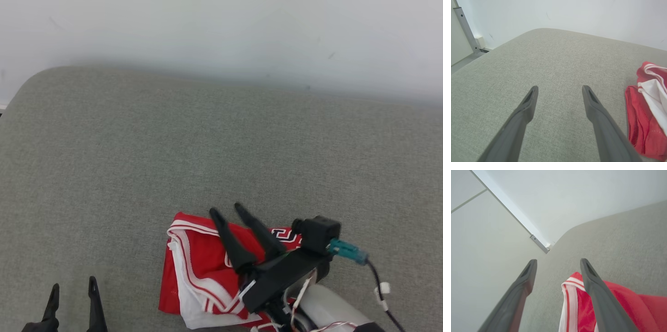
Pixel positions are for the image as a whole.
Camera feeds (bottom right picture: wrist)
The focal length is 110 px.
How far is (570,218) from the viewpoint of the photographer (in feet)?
2.405

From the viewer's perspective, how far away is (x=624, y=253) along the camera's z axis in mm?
206

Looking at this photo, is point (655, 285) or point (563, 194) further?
point (563, 194)

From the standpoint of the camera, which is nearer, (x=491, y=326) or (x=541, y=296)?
(x=491, y=326)

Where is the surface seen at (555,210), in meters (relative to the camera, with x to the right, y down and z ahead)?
(-0.024, -0.265, 0.763)

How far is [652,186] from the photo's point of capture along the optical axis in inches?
15.02

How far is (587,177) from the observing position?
0.506 m

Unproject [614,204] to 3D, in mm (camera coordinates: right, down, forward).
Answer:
(256, -212, 513)

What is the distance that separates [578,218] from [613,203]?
222mm

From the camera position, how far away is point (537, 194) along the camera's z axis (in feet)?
2.459

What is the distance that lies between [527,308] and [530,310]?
0.081ft

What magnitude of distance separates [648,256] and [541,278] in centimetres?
32.8

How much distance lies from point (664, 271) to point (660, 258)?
2.2 cm

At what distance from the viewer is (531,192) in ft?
2.530

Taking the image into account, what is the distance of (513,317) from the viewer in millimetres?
59

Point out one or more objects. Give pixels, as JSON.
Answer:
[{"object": "garment", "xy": [633, 305]}]

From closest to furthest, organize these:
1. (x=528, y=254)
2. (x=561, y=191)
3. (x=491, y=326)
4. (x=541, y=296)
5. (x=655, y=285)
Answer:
(x=491, y=326), (x=655, y=285), (x=541, y=296), (x=561, y=191), (x=528, y=254)

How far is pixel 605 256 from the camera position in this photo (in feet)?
0.778
